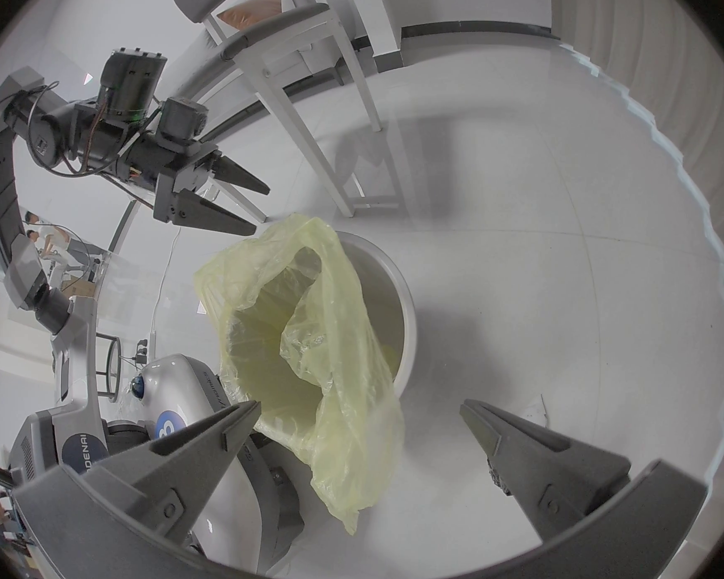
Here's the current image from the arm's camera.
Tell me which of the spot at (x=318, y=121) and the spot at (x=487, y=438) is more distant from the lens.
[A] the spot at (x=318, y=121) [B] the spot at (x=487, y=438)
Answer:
A
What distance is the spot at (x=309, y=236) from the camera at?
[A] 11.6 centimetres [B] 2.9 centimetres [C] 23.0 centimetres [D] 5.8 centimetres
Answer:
A
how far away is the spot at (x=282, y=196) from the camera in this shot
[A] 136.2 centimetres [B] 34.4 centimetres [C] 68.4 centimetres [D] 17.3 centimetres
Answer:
C
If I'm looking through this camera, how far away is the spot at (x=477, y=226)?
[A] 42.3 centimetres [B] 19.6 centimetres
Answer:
A
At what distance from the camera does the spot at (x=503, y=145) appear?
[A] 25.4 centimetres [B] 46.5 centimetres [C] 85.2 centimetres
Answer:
B
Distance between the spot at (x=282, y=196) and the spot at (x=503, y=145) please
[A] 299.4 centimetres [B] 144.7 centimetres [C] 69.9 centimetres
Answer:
C
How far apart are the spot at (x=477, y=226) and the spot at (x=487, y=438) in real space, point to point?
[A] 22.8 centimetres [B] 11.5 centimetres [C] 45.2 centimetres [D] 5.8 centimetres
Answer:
C
